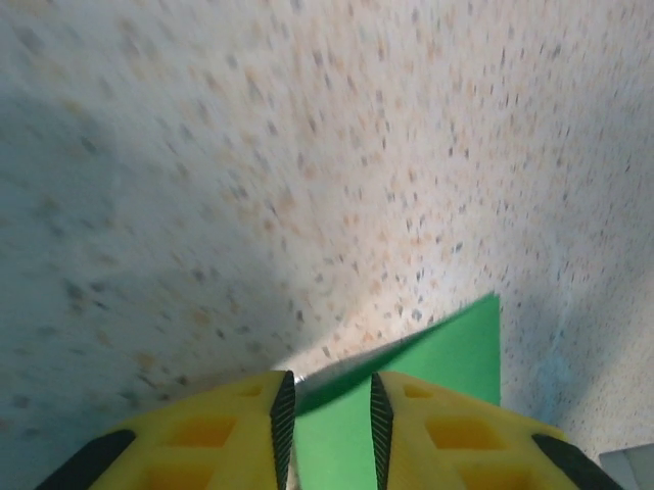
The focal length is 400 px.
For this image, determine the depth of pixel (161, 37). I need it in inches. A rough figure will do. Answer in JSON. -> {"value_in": 3}
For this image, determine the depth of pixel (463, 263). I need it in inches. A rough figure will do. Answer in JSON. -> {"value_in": 5}
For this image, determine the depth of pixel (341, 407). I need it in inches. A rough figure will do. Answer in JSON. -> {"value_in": 4}
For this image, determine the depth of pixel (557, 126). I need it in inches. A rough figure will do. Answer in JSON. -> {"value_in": 6}
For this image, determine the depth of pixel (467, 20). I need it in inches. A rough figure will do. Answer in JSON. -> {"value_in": 5}
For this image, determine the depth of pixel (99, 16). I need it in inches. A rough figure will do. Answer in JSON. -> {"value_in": 3}
